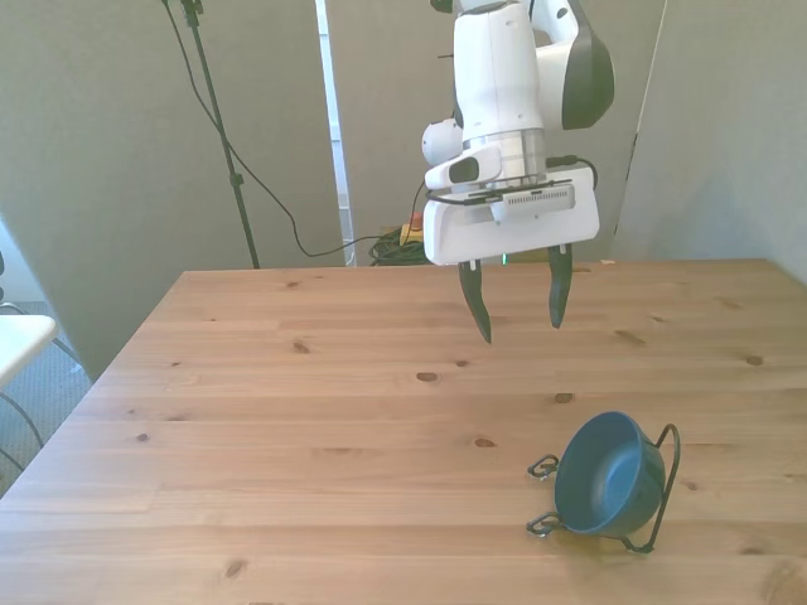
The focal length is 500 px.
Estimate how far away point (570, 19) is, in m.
0.601
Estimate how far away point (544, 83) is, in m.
0.560
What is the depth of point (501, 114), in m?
0.504
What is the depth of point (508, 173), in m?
0.514
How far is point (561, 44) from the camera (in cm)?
57.2
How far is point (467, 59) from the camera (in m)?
0.504
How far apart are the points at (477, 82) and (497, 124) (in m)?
0.046
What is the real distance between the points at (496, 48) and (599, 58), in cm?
13.9
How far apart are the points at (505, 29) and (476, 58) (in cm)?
3.7
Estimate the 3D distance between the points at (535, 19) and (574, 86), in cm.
18.9
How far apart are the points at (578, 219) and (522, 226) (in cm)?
6.6
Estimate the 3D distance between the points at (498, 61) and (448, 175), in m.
0.120
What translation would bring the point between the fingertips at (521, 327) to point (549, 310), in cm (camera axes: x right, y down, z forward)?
3.6, -1.9, 0.9
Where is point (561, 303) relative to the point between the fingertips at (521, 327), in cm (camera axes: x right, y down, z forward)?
4.5, -2.9, -0.9
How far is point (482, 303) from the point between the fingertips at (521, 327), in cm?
6.4
